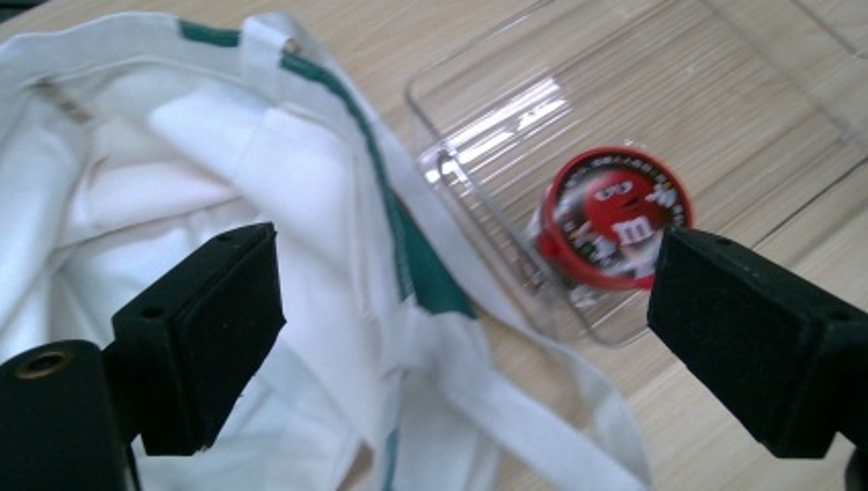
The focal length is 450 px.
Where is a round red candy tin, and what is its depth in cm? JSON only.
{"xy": [617, 199], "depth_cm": 19.7}
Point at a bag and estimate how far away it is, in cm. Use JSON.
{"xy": [189, 129], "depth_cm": 24.9}
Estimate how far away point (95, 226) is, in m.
0.25
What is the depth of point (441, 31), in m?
0.32
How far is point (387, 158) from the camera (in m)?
0.29
